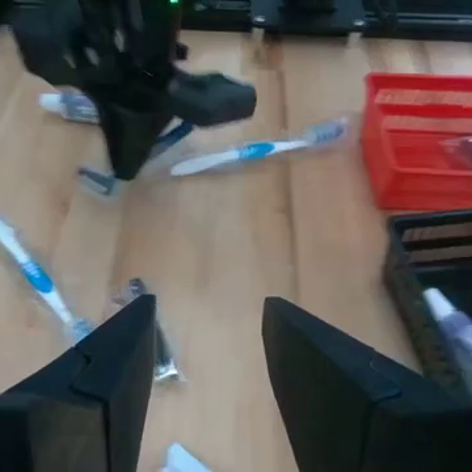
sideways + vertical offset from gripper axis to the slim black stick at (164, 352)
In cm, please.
2.0 cm left, then 11.0 cm down

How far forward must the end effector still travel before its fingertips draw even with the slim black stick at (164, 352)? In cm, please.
About 13.8 cm

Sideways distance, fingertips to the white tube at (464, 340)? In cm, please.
16.4 cm right

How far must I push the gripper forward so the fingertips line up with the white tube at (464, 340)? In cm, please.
About 12.4 cm

